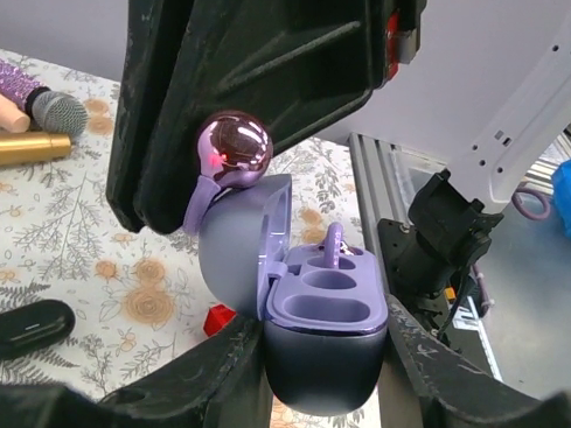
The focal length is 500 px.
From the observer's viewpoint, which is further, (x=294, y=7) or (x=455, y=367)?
(x=294, y=7)

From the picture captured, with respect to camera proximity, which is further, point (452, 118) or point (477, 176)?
point (452, 118)

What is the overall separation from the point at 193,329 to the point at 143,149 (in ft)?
1.197

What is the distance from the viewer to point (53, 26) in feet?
2.335

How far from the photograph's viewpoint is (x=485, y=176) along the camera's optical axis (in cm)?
46.4

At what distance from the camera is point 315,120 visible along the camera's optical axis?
0.145 meters

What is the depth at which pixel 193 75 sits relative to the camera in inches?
4.45

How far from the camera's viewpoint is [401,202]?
0.724 meters

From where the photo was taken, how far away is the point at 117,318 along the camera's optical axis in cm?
45.1

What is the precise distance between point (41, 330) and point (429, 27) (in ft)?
2.030

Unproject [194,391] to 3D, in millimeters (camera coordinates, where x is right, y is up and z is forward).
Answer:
(-14, -27, 76)

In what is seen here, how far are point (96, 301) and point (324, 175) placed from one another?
367mm

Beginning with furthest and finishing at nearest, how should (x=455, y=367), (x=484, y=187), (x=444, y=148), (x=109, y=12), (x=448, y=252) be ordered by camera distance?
(x=444, y=148)
(x=109, y=12)
(x=448, y=252)
(x=484, y=187)
(x=455, y=367)

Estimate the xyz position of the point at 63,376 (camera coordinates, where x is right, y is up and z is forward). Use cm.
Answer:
(-17.2, -12.7, 40.0)

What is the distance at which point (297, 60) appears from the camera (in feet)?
0.447

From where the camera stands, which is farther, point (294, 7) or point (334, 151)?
point (334, 151)

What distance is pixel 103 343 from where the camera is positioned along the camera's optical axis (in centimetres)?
43.1

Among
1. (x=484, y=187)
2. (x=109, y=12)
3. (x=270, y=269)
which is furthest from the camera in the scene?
(x=109, y=12)

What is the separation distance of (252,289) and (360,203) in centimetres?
60.7

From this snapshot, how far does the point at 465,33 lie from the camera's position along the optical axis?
72.0 cm

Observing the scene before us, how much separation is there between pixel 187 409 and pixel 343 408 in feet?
0.174

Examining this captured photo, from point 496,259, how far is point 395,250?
0.179m

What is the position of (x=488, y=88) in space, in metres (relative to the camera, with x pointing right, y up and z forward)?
(0.321, 0.199, 0.775)
